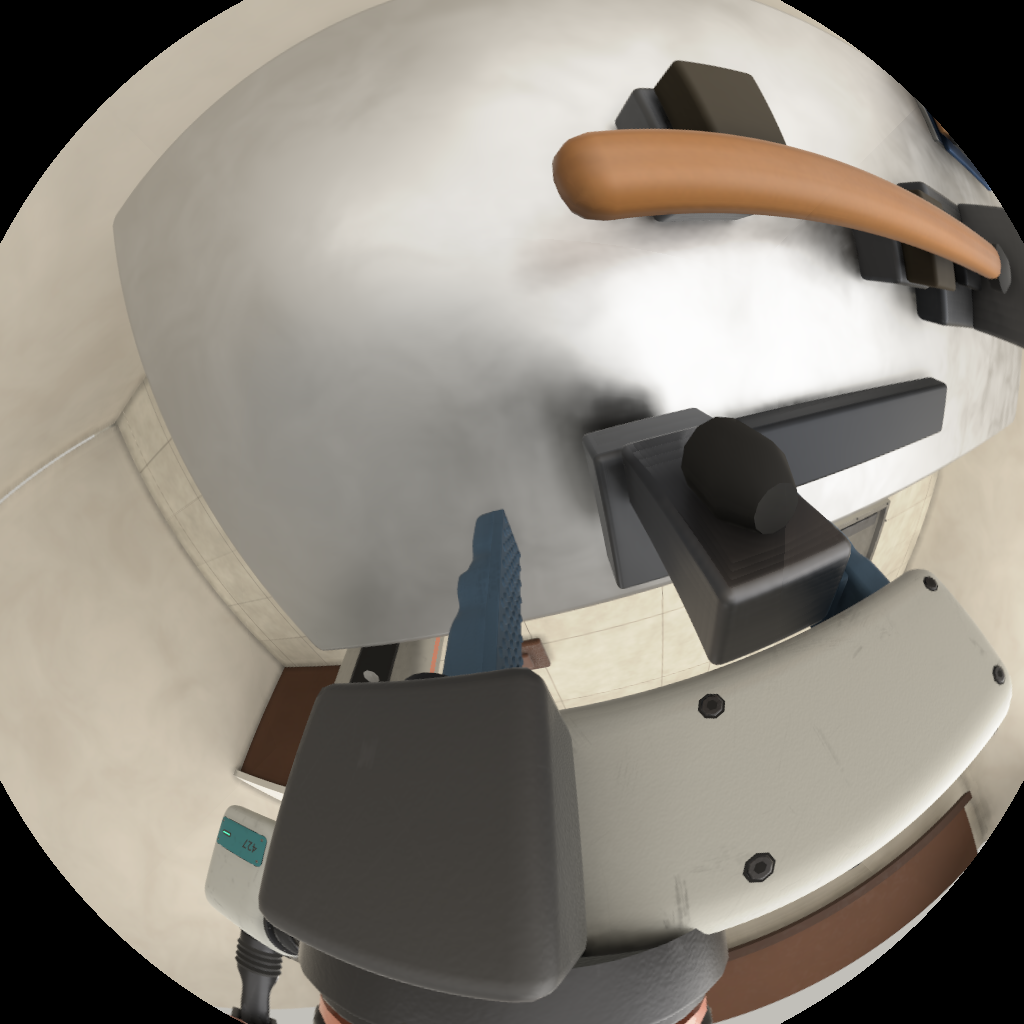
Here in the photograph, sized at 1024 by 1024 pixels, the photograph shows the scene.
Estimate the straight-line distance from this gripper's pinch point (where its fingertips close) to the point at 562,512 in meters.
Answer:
0.06

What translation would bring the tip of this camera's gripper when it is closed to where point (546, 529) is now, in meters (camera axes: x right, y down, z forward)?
(0.019, 0.003, 0.058)

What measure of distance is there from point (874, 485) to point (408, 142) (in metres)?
0.38

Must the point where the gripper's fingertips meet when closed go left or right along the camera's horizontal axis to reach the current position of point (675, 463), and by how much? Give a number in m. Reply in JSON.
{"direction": "right", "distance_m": 0.048}

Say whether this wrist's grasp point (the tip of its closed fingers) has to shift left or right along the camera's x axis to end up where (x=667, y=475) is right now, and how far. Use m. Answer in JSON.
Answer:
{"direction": "right", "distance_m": 0.043}

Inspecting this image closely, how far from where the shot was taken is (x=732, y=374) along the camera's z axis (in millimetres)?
145

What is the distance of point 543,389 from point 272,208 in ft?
0.58

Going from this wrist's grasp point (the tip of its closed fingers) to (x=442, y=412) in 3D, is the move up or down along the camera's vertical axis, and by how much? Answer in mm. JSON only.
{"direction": "up", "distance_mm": 55}

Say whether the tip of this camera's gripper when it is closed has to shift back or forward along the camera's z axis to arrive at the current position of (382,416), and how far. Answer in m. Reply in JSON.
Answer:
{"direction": "forward", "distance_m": 0.024}

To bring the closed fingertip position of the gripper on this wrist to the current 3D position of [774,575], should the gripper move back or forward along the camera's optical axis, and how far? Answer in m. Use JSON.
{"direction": "back", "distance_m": 0.085}

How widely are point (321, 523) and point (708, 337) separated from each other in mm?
240

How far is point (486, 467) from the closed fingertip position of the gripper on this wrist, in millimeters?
50

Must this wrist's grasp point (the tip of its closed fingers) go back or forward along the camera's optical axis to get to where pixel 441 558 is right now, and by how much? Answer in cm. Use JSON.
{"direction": "forward", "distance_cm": 6.9}

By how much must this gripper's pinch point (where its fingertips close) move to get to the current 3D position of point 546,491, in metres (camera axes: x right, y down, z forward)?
(0.017, -0.018, 0.045)

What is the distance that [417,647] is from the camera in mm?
709

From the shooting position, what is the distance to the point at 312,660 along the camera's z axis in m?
1.67

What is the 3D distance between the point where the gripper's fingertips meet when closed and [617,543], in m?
0.04

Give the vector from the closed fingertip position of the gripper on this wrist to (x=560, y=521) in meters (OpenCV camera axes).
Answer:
(0.026, -0.002, 0.055)

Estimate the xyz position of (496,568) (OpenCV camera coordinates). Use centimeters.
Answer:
(-0.5, 1.7, 10.2)

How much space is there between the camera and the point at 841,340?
12.5 centimetres
